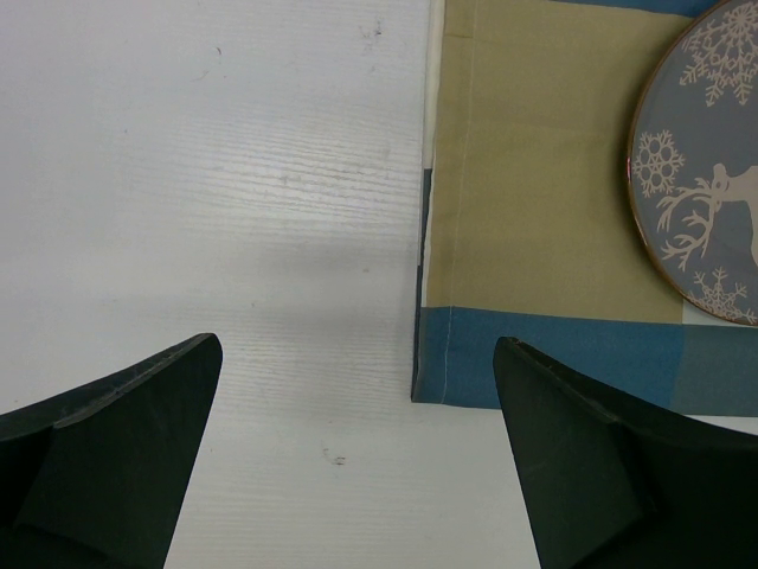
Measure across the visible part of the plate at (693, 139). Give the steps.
Actual span ≈ 16.9 cm
Edge pixels: (692, 25), (692, 302)
Span in pixels = 302 - 25 = 277 px
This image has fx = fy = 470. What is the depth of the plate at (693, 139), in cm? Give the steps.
Depth = focal length × actual span / span in pixels = 470 × 16.9 / 277 = 28.7 cm
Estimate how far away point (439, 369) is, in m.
0.300
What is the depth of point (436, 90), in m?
0.282
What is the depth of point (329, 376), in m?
0.302
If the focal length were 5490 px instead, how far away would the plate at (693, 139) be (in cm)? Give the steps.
Depth = focal length × actual span / span in pixels = 5490 × 16.9 / 277 = 334.9 cm
